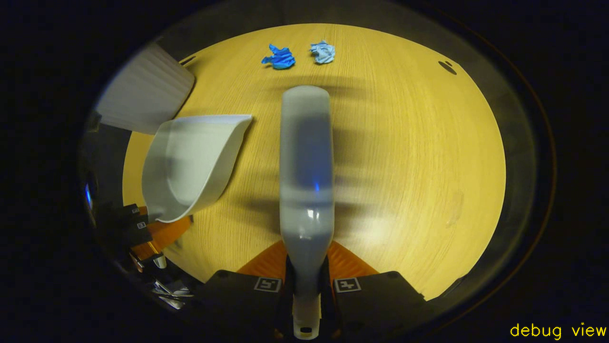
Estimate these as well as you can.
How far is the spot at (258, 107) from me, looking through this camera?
Roughly 17.9 cm
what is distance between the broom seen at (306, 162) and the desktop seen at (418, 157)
Roughly 14.9 cm
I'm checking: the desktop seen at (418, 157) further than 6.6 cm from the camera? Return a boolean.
True
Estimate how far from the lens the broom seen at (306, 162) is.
Roughly 9.2 cm
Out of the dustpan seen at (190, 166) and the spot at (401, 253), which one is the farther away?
The dustpan seen at (190, 166)
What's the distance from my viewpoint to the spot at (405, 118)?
Roughly 15.3 cm
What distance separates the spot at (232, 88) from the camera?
Roughly 19.0 cm
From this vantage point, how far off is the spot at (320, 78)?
Roughly 17.3 cm
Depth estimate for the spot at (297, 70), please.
Roughly 17.9 cm
